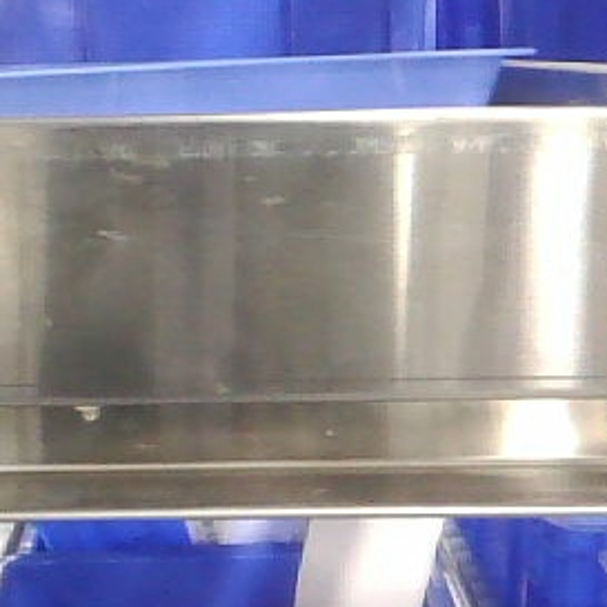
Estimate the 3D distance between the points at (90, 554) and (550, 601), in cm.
42.1
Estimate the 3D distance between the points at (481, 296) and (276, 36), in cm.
52.2
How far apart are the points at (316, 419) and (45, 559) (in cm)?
63.4
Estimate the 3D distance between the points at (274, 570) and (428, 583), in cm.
12.7
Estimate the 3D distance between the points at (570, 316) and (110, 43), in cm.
54.4
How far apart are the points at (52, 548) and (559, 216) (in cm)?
72.3
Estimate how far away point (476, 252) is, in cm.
25.6
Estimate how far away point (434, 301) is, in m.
0.258
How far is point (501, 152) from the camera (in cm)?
25.1
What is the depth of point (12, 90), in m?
0.490
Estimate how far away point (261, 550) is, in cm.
91.4
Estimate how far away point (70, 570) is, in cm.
88.3
